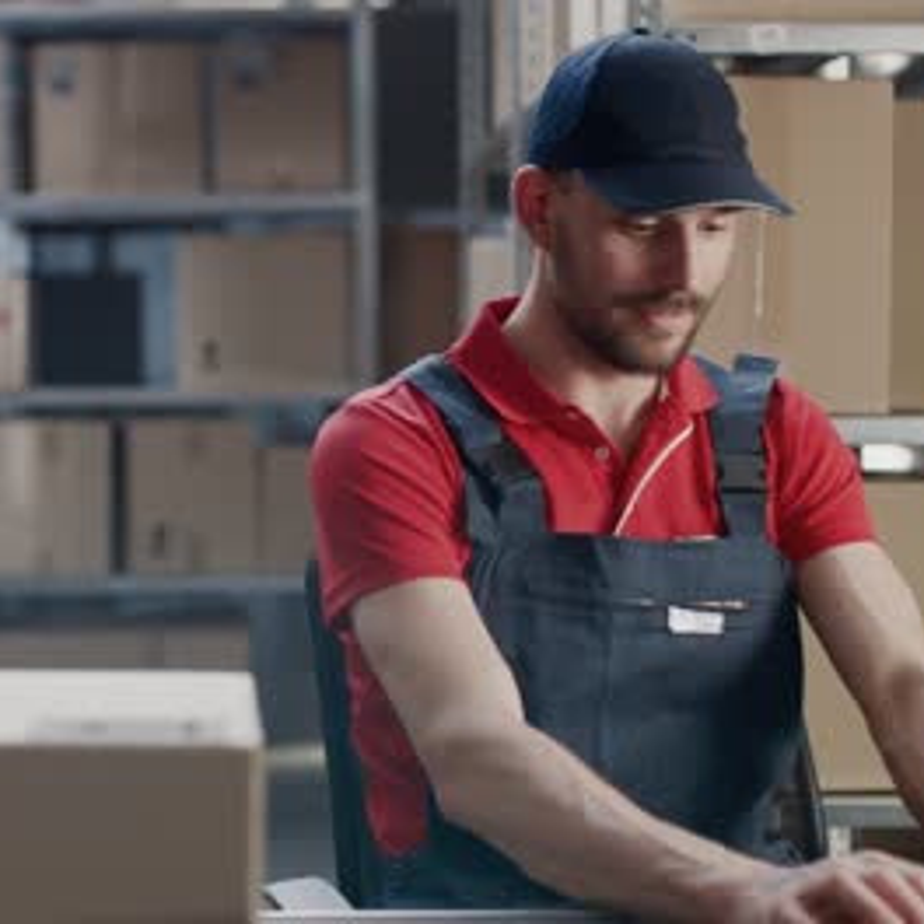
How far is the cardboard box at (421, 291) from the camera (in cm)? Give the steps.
Edge pixels: (392, 224), (392, 374)
Physical size ≈ 36.7 cm
Size in pixels = 374 - 224 = 150 px
Focal length ≈ 2310 px
Depth = focal length · physical size / size in pixels = 2310 · 36.7 / 150 = 565.2 cm
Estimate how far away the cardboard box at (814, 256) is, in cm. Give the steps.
Edge pixels: (846, 80), (831, 412)
Physical size ≈ 38.0 cm
Size in pixels = √((846 - 831)² + (412 - 80)²) = 332 px
Depth = focal length · physical size / size in pixels = 2310 · 38.0 / 332 = 264.4 cm
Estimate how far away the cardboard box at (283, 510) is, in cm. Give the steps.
Edge pixels: (286, 445), (286, 575)
Physical size ≈ 30.3 cm
Size in pixels = 575 - 445 = 130 px
Depth = focal length · physical size / size in pixels = 2310 · 30.3 / 130 = 538.4 cm
